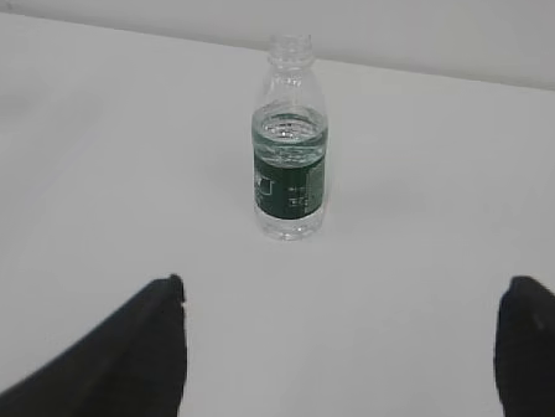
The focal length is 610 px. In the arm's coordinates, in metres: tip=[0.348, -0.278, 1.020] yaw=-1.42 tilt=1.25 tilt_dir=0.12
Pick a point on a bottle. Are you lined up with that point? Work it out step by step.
Bottle: pixel (286, 143)
Spot straight below the gripper: below the picture
Error right in the picture ≈ -0.015 m
Error up in the picture ≈ 0.277 m
Picture right, in the arm's axes = (cos(yaw), sin(yaw)) = (cos(-1.42), sin(-1.42)) = (0.150, -0.989)
Picture up, in the arm's axes = (-sin(yaw), cos(yaw)) = (0.989, 0.150)
Move = error right × picture right + error up × picture up = -0.015 × (0.150, -0.989) + 0.277 × (0.989, 0.150) = (0.272, 0.056) m
Target = tip + move = (0.348, -0.278) + (0.272, 0.056) = (0.620, -0.222) m
Length of the move = √(0.272² + 0.056²) = 0.278 m
Lined up (within 0.02 m)? 0.278 ≥ 0.02, so no
